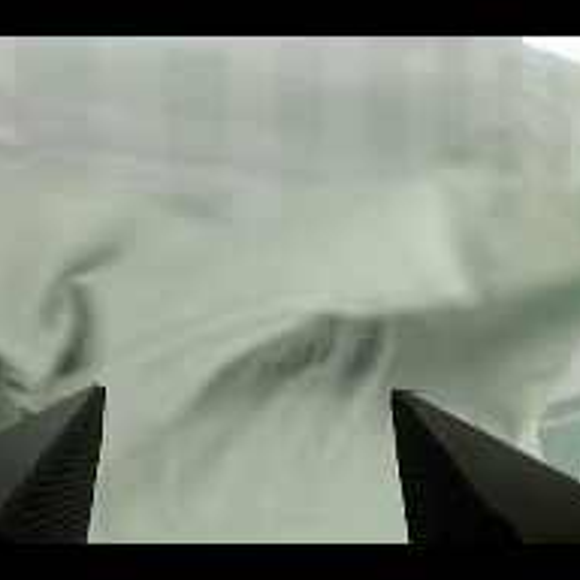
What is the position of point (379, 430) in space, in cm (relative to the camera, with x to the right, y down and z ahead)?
(5.7, 9.1, 46.9)

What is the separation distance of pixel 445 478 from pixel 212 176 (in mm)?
303

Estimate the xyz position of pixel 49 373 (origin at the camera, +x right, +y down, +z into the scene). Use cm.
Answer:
(-10.7, 3.7, 31.8)

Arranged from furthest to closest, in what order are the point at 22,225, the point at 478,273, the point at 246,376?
the point at 478,273
the point at 246,376
the point at 22,225

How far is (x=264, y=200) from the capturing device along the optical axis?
0.406 m

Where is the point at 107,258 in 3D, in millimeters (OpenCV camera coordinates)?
(-86, -15, 339)

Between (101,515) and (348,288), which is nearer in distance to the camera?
(101,515)

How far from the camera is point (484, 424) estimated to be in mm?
553

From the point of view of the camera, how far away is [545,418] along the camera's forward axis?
61.2 centimetres

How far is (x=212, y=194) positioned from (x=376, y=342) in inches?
5.97

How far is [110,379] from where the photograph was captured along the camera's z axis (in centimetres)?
33.9

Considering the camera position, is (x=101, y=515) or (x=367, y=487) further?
(x=367, y=487)

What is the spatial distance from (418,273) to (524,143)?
0.592 feet

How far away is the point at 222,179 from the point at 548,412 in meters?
0.377

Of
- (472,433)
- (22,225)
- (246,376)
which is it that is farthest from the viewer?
(246,376)

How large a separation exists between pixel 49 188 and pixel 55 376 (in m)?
0.084

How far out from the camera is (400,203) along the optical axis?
48.4 centimetres

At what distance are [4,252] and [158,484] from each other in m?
0.136

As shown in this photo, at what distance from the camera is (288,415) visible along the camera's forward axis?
41.5 centimetres

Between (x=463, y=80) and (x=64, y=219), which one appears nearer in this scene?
(x=64, y=219)

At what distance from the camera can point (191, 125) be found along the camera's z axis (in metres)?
0.374

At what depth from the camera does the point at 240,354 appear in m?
0.392

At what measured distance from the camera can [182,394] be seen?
0.367 meters
